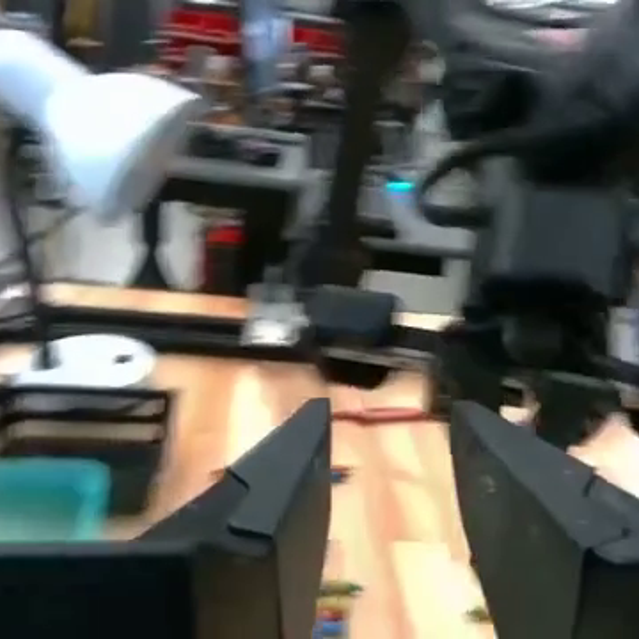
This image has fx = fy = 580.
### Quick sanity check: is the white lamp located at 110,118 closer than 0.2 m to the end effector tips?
No

